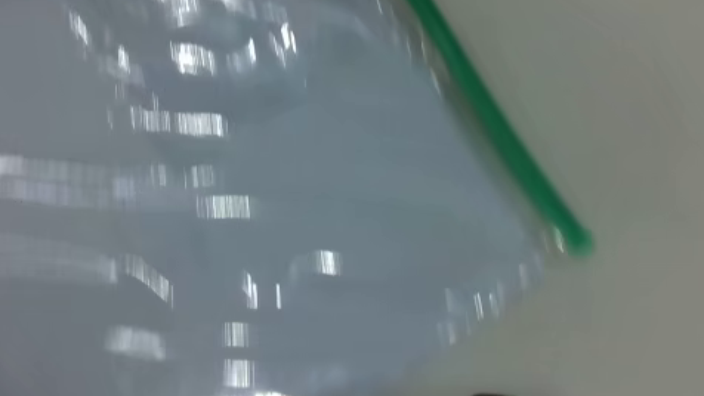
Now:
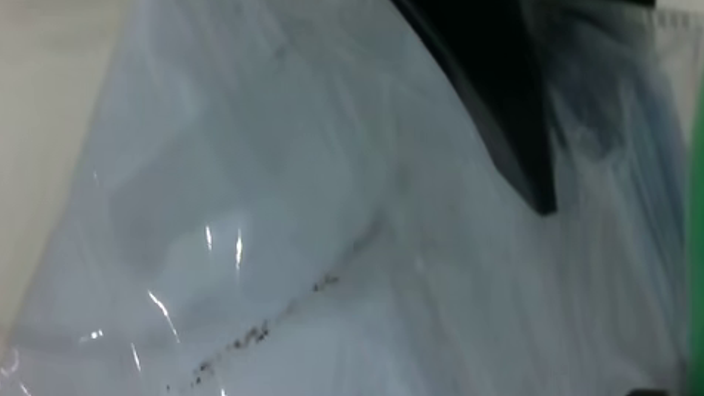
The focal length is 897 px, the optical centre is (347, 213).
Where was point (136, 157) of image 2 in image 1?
out of view
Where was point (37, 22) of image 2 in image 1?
out of view
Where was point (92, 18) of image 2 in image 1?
out of view
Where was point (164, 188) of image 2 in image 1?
out of view
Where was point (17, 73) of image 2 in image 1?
out of view
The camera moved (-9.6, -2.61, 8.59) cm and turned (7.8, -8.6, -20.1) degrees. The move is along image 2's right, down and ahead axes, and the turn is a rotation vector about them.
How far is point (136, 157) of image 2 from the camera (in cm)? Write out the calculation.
Same point in image 1: out of view, so can't triangulate
Depth by eye ≈ 30.6 cm
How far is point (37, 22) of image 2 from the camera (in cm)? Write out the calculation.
Same point in image 1: out of view, so can't triangulate
Depth by eye ≈ 32.7 cm
